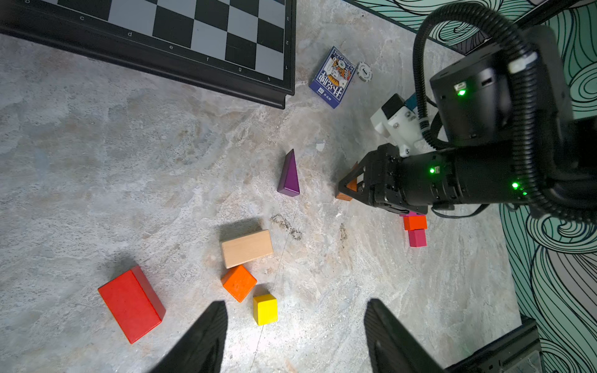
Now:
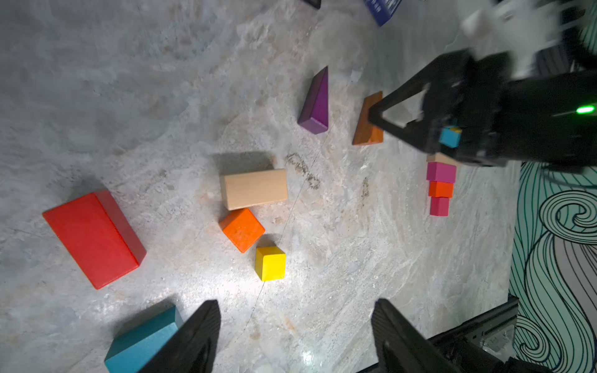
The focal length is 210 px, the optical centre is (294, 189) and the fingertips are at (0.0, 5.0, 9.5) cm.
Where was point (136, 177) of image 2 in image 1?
[158, 252]
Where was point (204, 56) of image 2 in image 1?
[204, 159]
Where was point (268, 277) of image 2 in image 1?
[263, 322]
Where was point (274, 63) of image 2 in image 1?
[255, 152]
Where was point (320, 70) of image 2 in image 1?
[289, 151]
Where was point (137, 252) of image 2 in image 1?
[160, 311]
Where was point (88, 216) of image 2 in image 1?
[127, 287]
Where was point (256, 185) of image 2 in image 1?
[246, 246]
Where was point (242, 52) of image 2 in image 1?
[231, 150]
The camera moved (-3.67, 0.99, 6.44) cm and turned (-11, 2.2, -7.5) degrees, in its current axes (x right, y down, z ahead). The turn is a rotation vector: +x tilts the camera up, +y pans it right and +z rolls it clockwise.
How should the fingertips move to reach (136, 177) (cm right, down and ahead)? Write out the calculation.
Same point in image 1: (158, 252)
Lens distortion: small, but non-square pixels can throw off triangulation
Depth by eye: about 17.5 cm
Right of the camera = (x - centre x) * depth / focal length = (136 - 294) * 17.5 / 210 = -13.2 cm
Down from the camera = (y - centre y) * depth / focal length = (177 - 189) * 17.5 / 210 = -1.0 cm
From the fingertips = (right, down, depth) - fingertips = (-13.2, -1.0, 17.5) - (0.0, 5.0, 9.5) = (-13.2, -6.0, 8.0) cm
Between the fingers? no
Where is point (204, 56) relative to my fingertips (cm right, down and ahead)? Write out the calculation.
Same point in image 1: (204, 159)
Lens distortion: small, but non-square pixels can throw off triangulation
Depth by eye: about 19.2 cm
Right of the camera: about -8.2 cm
Down from the camera: about -11.5 cm
From the fingertips = (right, down, depth) - fingertips = (-8.2, -11.5, 19.2) - (0.0, 5.0, 9.5) = (-8.2, -16.5, 9.7) cm
Between the fingers? no
